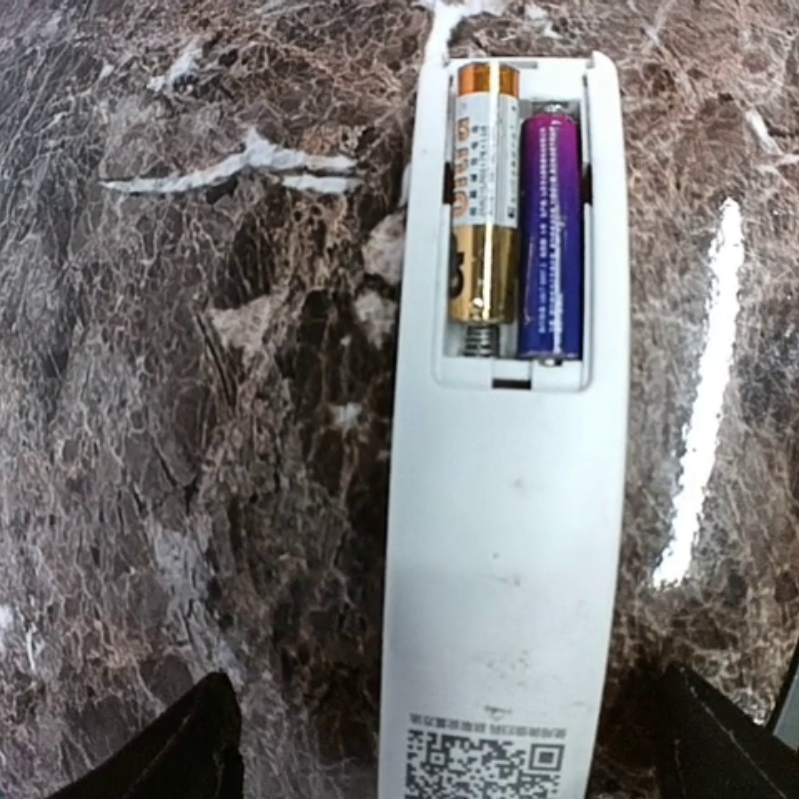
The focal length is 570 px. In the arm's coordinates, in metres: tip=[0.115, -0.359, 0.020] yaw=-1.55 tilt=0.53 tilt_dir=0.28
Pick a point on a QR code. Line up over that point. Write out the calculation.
QR code: at (446, 766)
Spot straight below the gripper: (448, 704)
Gap right in the picture: about 0.002 m
Gap up in the picture: about -0.006 m
Picture right, in the arm's axes = (cos(yaw), sin(yaw)) = (cos(-1.55), sin(-1.55)) = (0.021, -1.000)
Picture up, in the arm's axes = (-sin(yaw), cos(yaw)) = (1.000, 0.021)
Move = gap right * picture right + gap up * picture up = 0.002 * (0.021, -1.000) + (-0.006) * (1.000, 0.021) = (-0.006, -0.002) m
Goal = tip + move = (0.115, -0.359) + (-0.006, -0.002) = (0.109, -0.361) m
Distance to move = sqrt((-0.006)^2 + (-0.002)^2) = 0.006 m
Lined up before moving (within 0.02 m)? 0.006 < 0.02, so yes
